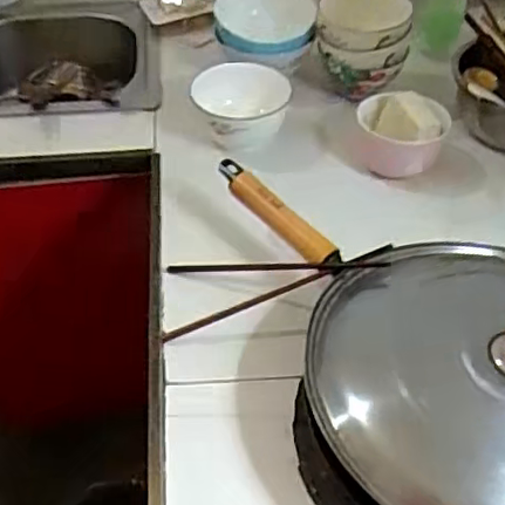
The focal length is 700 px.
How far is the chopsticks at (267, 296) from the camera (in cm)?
72.3
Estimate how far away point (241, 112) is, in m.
0.872
